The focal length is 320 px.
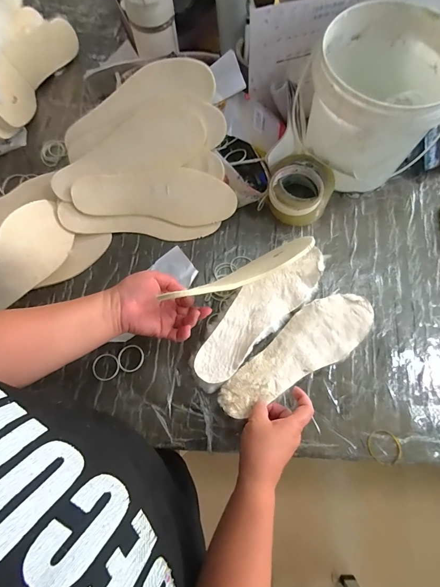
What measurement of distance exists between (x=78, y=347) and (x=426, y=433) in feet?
1.65

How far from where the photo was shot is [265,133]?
23.29 inches

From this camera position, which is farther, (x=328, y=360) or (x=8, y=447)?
(x=328, y=360)

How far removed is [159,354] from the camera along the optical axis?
51.4 centimetres

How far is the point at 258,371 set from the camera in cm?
47.9

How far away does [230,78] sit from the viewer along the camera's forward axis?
55.8 cm

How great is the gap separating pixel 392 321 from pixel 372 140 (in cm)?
28.0

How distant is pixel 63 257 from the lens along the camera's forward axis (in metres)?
0.54

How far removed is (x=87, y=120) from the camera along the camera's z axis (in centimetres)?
56.3

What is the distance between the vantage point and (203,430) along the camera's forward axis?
0.47 meters

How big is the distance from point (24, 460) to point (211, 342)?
0.31m

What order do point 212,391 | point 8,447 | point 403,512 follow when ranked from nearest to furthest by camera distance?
point 8,447 → point 212,391 → point 403,512

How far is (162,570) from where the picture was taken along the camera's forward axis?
217 millimetres

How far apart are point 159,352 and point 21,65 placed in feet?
2.14

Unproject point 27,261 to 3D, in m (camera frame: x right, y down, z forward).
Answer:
(-0.298, -0.048, 0.510)

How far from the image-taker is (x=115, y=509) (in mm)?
212

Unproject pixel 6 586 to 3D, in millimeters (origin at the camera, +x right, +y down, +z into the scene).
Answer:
(-106, 146, 159)

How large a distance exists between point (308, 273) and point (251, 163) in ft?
0.71

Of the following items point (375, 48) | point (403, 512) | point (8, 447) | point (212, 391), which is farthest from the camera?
point (403, 512)

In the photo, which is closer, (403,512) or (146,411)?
(146,411)

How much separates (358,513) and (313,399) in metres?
0.92

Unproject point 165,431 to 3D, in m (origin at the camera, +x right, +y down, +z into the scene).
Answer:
(-0.080, 0.205, 0.472)

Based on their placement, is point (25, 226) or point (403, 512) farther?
point (403, 512)
